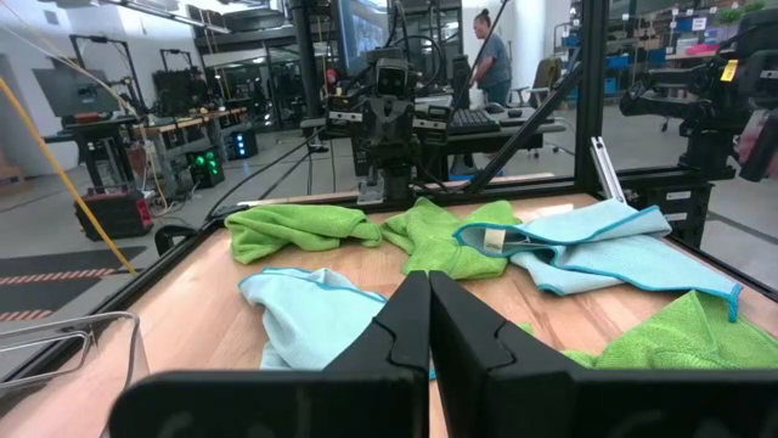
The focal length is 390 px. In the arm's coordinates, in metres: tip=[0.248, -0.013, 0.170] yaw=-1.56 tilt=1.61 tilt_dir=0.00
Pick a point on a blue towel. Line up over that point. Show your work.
Blue towel: at (309, 319)
Where the gripper would land: below the image
Gap right in the image ≈ -0.102 m
Gap up in the image ≈ 0.223 m
Image right, in the arm's axes = (cos(yaw), sin(yaw)) = (cos(-1.56), sin(-1.56)) = (0.011, -1.000)
Image up, in the arm's axes = (-sin(yaw), cos(yaw)) = (1.000, 0.011)
Move = gap right * image right + gap up * image up = -0.102 * (0.011, -1.000) + 0.223 * (1.000, 0.011) = (0.222, 0.104) m
New position = tip + move = (0.248, -0.013) + (0.222, 0.104) = (0.470, 0.091) m
Distance to move = sqrt(0.222^2 + 0.104^2) = 0.245 m
Lined up already (within 0.02 m)? 0.245 >= 0.02, so no
